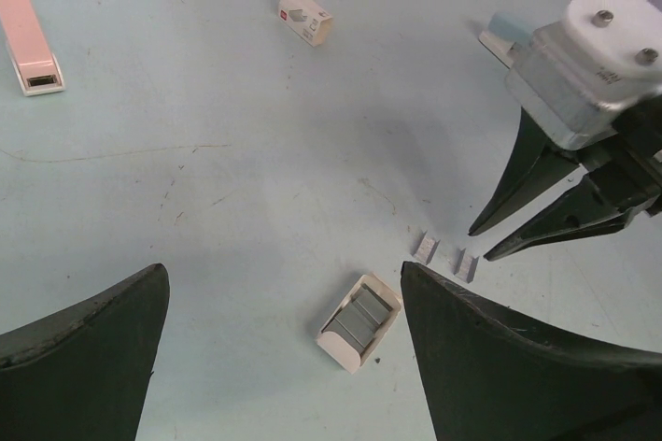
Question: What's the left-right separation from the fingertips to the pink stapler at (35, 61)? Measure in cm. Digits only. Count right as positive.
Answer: -16.9

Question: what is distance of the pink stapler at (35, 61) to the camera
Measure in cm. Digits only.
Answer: 26.8

